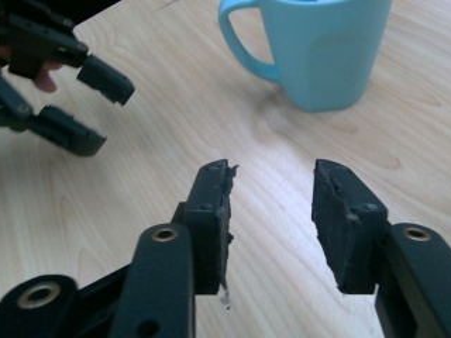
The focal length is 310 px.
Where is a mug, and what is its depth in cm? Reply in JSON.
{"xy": [323, 48], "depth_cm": 19.5}
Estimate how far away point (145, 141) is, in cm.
27.8
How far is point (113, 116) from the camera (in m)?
0.30
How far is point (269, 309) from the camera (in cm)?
18.5
